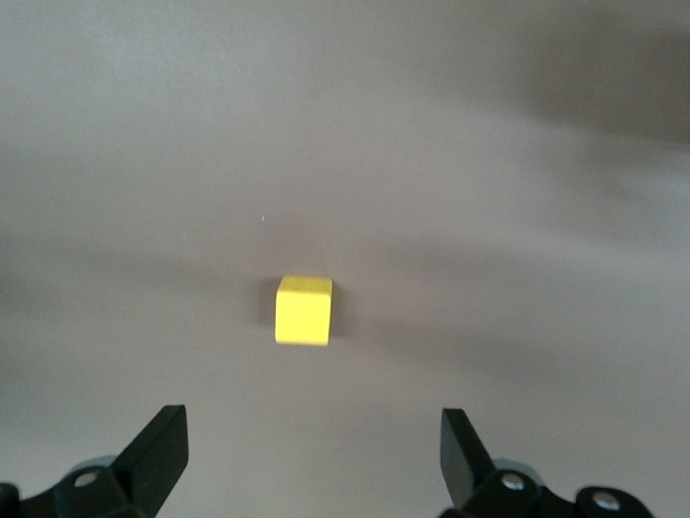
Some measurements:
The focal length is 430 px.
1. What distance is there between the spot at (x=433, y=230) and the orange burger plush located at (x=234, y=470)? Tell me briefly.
I don't see an orange burger plush.
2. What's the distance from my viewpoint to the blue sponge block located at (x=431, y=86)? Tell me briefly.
I can't see the blue sponge block here.
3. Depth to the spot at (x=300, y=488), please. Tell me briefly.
Around 19.9 inches.
